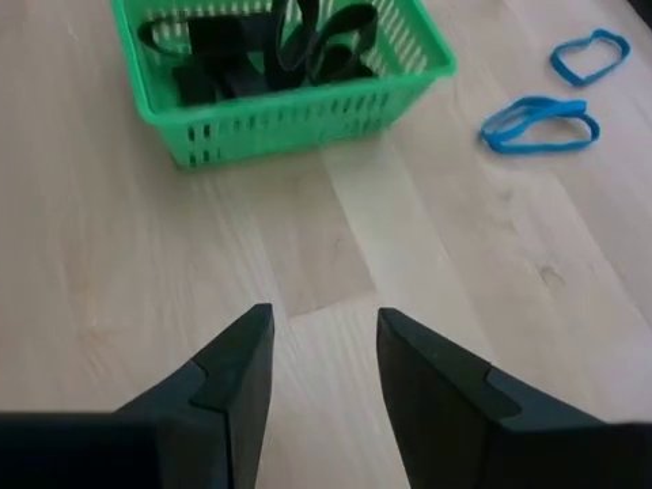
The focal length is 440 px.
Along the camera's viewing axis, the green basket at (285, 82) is 24 cm out.
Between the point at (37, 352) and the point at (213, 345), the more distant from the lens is the point at (37, 352).
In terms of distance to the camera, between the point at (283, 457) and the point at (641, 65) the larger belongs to the point at (641, 65).
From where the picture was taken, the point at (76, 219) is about 20 cm away.
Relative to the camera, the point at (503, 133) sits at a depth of 28 cm.
